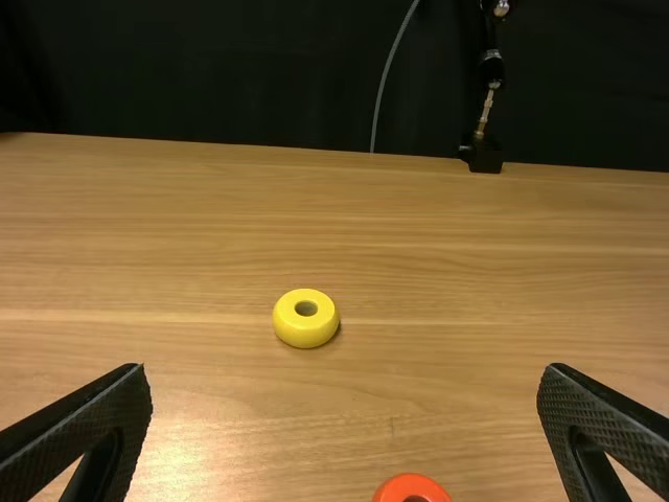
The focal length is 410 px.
**Which is closer to the camera if you compare the spot at 193,363 and the spot at 581,287?**
The spot at 193,363.

**What distance is the spot at 606,96 from the camera at? (Unit: centimetres)**
~68.2 cm.

**What is the depth separation between the spot at 106,409 and the spot at 460,95, the farther of the two? (Unit: centimetres)**
~57.2 cm.

**i need the depth for the spot at 205,410
(Unit: centimetres)**
~24.3 cm.

**Compute the depth of the spot at 17,419 in camera coordinates. (Unit: centimetres)**
~22.8 cm.

**If I drew a straight line from the spot at 17,419 to the spot at 205,410, how long would it be? (Unit: centimetres)**
~10.2 cm.

